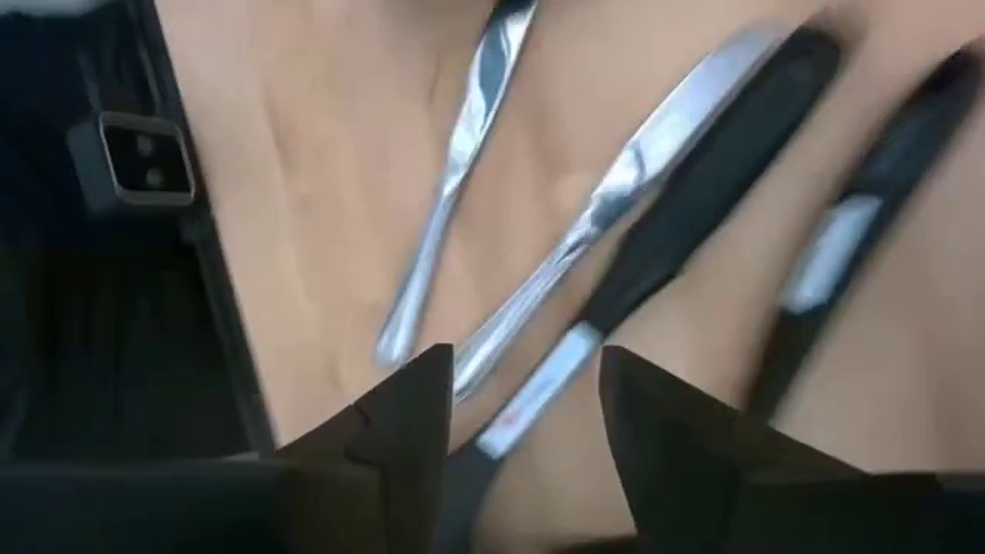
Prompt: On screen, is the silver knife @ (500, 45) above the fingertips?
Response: Yes

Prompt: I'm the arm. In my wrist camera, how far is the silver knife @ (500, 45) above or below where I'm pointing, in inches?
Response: Up: 3.0 inches

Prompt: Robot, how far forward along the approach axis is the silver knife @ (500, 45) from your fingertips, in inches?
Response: 6.0 inches

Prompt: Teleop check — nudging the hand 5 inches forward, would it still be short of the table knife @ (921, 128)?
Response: No

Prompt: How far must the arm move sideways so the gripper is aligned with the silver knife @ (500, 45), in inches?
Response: Left: 0.2 inches

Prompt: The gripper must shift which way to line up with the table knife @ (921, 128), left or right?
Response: Right

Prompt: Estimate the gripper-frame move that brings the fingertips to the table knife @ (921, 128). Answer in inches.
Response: Right: 5.3 inches, up: 1.8 inches and forward: 3.1 inches

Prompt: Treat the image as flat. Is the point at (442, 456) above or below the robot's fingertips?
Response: Below

